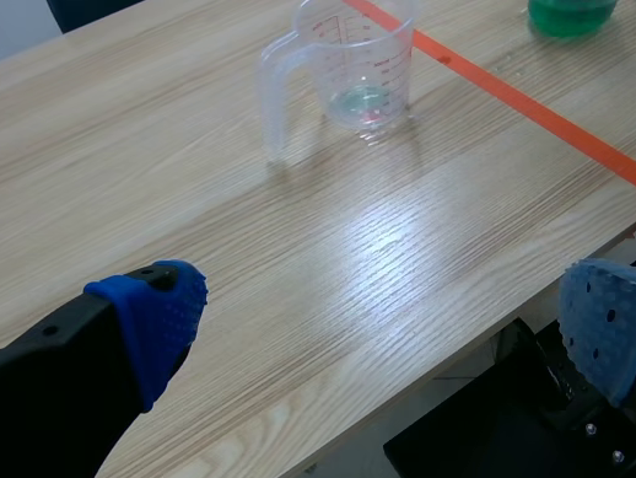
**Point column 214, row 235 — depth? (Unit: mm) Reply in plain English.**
I'd estimate 363 mm.

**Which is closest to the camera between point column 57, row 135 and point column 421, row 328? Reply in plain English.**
Point column 421, row 328.

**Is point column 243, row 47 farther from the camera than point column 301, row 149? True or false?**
True

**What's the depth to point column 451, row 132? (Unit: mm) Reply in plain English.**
It's about 388 mm away.

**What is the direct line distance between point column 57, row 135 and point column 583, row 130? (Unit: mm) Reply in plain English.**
Best guess: 469 mm.

